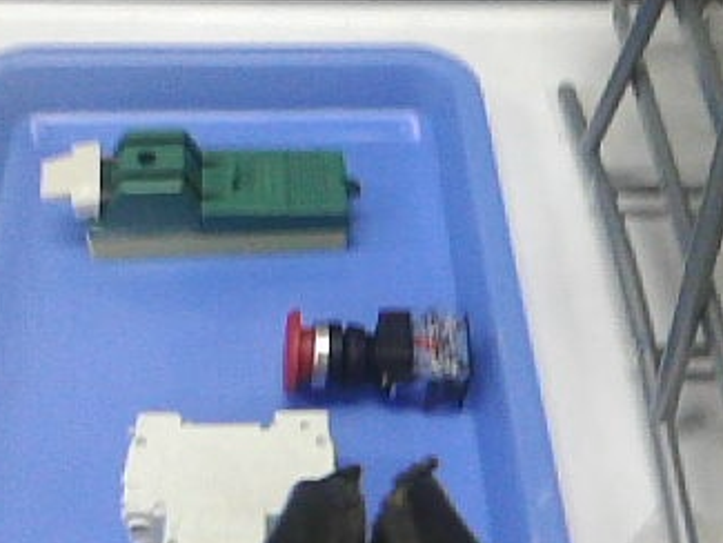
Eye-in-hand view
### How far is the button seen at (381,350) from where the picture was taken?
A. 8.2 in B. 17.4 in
B

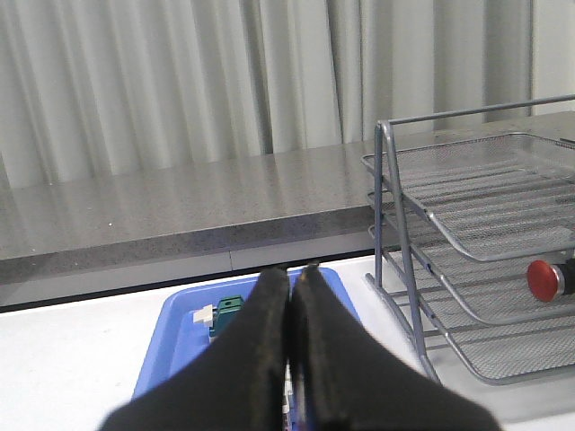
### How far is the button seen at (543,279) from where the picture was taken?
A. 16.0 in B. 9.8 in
A

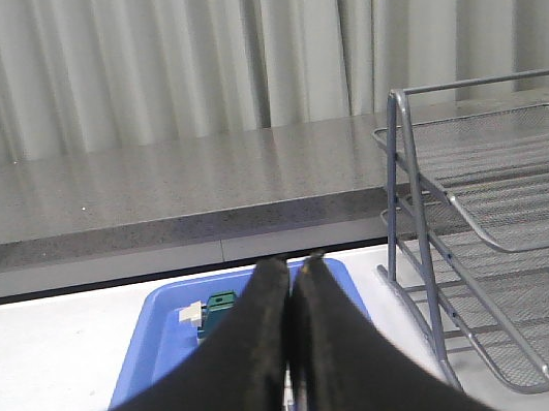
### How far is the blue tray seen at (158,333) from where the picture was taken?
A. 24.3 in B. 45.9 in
A

